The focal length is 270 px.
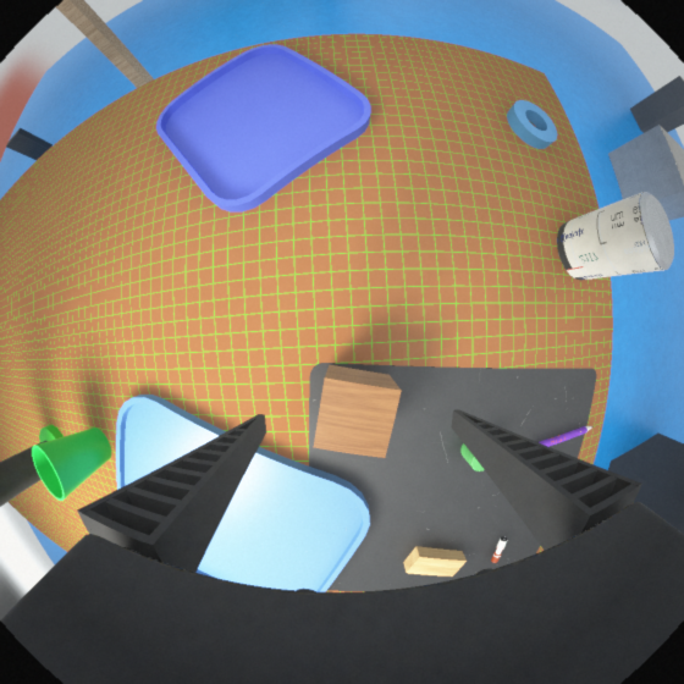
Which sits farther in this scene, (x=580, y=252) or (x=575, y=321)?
(x=575, y=321)

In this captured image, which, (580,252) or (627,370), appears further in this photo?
(627,370)

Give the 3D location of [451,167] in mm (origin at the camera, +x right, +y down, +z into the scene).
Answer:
(105, -167, 212)

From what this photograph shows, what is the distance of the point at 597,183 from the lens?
889 millimetres

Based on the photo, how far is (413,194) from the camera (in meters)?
0.215

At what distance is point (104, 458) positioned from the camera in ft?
0.743

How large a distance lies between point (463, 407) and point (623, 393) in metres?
1.758

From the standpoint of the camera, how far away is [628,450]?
1.025 metres

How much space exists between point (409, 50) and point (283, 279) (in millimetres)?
341

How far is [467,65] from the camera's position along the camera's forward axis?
0.639 feet

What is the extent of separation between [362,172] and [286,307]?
14.0 centimetres

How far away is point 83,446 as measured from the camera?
0.198 metres

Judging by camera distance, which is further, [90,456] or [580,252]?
[90,456]

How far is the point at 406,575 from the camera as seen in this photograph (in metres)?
0.251

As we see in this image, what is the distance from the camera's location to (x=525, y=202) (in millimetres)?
213

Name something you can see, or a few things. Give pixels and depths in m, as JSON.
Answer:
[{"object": "can", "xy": [616, 240], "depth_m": 0.132}, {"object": "cube", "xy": [357, 412], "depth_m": 0.179}, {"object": "pen", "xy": [566, 436], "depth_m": 0.225}, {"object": "tray", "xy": [265, 509], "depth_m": 0.240}, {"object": "cup", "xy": [71, 459], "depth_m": 0.171}, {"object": "block", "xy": [434, 562], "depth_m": 0.229}]

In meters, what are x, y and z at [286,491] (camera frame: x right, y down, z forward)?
(-0.054, 0.146, 0.237)
